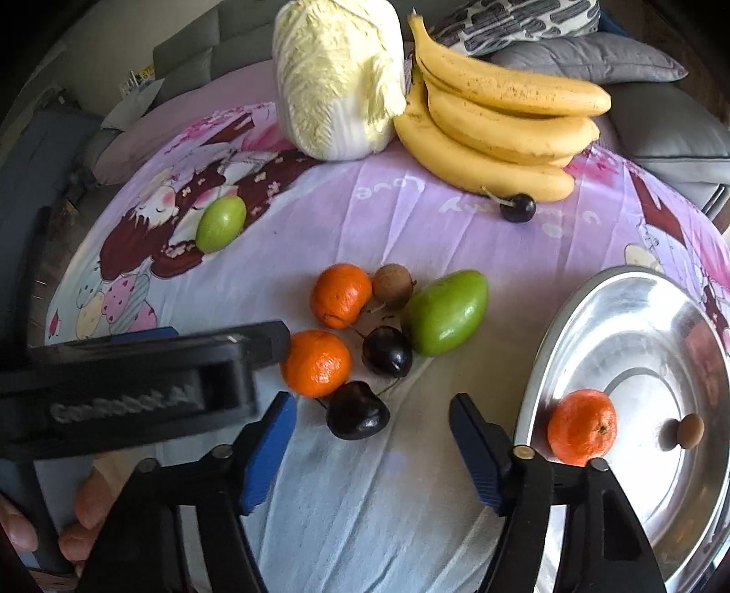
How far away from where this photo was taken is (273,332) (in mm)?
110

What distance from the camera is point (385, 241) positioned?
0.599 feet

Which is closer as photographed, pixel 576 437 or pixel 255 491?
pixel 255 491

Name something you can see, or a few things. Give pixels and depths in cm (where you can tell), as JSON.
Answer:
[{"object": "soft printed bedsheet", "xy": [410, 205], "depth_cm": 19.3}, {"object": "steel bowl", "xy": [639, 297]}]

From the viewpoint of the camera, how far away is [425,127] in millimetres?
179

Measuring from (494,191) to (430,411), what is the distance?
170 millimetres

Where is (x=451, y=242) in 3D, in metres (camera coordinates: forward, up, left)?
(0.177, 0.053, -0.054)

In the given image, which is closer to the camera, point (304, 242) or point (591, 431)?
point (591, 431)

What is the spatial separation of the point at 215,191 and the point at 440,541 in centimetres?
35.2

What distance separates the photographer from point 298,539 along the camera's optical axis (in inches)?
4.41

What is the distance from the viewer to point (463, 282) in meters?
0.137

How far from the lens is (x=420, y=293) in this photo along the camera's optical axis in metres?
0.139

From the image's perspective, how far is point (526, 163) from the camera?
0.171 metres

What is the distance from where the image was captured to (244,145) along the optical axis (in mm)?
277

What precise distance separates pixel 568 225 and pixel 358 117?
0.182 meters

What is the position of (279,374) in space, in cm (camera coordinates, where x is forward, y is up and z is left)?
(15.4, -3.1, 5.2)

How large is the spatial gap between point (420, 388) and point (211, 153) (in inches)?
14.90

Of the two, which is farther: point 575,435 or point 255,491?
point 575,435
